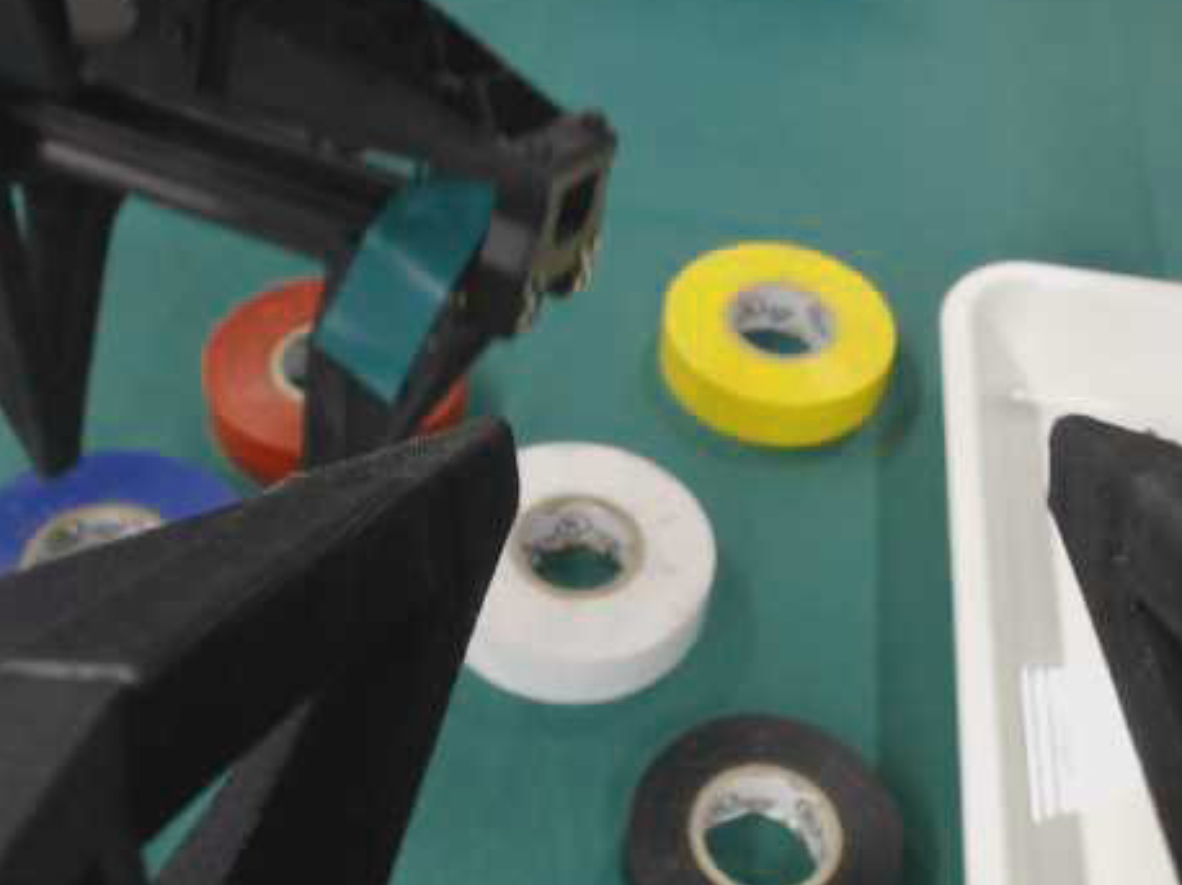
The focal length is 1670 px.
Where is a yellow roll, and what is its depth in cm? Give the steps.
Location: (778, 341)
Endpoints: (661, 344), (894, 344)
Size in pixels = 894 − 661 = 233 px
Physical size ≈ 7.1 cm
Depth = focal length × physical size / size in pixels = 1670 × 7.1 / 233 = 50.9 cm
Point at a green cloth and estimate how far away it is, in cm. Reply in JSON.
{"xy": [1012, 89], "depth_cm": 66.2}
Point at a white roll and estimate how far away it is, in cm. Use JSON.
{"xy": [548, 643], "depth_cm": 41.7}
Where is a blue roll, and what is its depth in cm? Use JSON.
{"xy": [112, 496], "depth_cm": 43.1}
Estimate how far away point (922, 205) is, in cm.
59.8
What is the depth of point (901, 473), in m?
0.502
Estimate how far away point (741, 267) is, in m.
0.529
